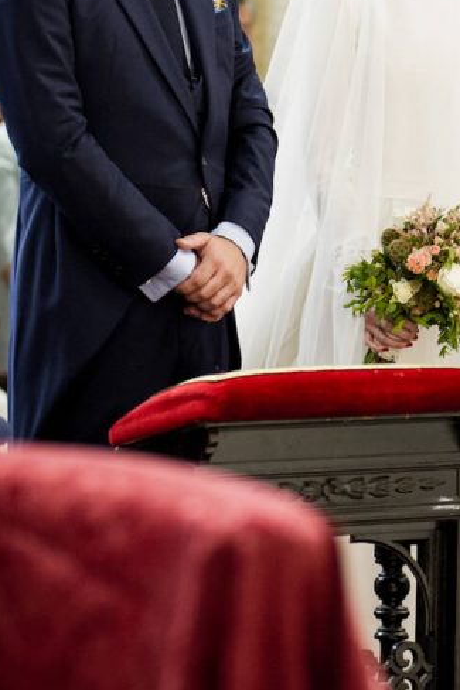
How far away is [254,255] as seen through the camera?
11.8 feet

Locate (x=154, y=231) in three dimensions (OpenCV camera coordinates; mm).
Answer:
(-118, -179, 3402)

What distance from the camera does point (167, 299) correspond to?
3508mm

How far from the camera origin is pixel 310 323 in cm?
415

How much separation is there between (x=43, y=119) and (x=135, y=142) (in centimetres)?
21

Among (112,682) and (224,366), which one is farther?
(224,366)

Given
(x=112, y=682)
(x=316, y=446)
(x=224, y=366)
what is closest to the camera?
(x=112, y=682)

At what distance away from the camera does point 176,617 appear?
55.8 inches

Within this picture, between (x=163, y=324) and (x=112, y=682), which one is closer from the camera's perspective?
(x=112, y=682)

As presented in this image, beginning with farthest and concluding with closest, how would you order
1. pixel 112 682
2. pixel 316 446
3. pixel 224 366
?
1. pixel 224 366
2. pixel 316 446
3. pixel 112 682

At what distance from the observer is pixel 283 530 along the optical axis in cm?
141

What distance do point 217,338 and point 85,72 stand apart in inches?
19.4

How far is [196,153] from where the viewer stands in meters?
3.61

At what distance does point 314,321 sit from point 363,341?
0.13m

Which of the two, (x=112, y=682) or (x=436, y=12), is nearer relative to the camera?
(x=112, y=682)

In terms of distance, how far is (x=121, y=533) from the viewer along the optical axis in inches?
57.4

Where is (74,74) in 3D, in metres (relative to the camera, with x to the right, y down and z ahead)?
(-0.25, -0.44, 3.49)

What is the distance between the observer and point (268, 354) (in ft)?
13.9

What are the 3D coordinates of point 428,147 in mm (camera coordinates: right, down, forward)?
(376, -374, 4089)

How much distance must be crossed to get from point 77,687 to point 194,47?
2.29 metres

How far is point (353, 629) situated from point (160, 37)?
2.22 m

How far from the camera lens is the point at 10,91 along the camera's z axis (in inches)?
134

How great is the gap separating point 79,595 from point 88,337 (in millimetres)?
1995
